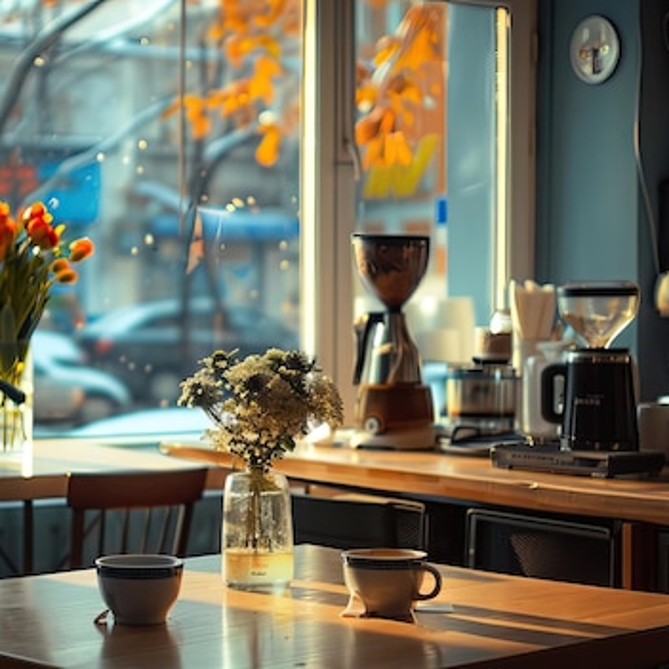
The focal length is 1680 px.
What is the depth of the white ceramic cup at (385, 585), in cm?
207.2
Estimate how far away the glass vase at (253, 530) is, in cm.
229.5
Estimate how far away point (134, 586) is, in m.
2.025
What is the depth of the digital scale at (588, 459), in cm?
322.1
